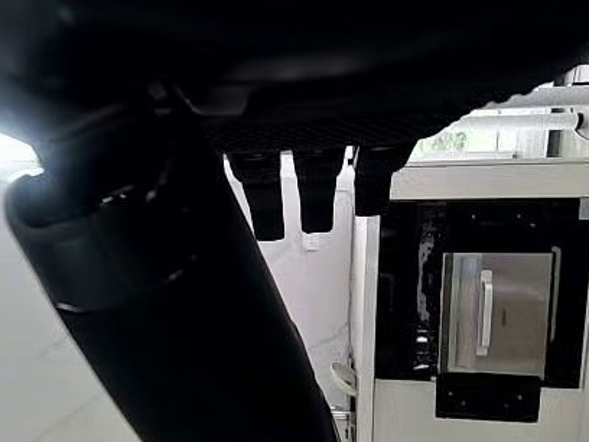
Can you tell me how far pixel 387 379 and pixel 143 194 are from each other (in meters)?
1.420

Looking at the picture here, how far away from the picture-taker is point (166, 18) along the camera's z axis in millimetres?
51

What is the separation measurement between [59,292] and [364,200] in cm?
12.4

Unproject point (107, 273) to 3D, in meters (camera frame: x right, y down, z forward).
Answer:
(-0.026, 0.007, 0.058)

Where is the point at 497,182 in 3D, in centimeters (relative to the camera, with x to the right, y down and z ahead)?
(58.8, -10.6, 133.1)

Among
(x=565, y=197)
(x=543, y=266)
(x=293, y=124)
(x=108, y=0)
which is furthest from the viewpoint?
(x=565, y=197)

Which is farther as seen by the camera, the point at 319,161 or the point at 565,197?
the point at 565,197

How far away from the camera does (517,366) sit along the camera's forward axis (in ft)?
3.349

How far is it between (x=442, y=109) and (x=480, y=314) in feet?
3.466

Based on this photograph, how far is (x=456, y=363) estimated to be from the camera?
1.025 metres

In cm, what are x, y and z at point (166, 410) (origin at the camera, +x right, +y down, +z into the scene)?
(-2.0, 3.0, 6.5)

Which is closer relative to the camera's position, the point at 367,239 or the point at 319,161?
the point at 319,161

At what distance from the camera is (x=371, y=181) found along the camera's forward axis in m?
0.154

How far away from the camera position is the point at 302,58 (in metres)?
0.058

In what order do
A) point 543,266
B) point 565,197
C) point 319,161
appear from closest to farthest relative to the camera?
point 319,161
point 543,266
point 565,197

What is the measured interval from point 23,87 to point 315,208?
0.128 m

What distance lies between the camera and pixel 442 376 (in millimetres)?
1039

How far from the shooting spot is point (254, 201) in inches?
5.93

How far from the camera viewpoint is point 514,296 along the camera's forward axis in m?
1.020

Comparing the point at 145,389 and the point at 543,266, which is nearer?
the point at 145,389

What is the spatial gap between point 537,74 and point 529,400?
3.897 feet

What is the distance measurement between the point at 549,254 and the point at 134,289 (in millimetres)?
1135

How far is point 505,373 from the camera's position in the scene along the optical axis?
1021mm
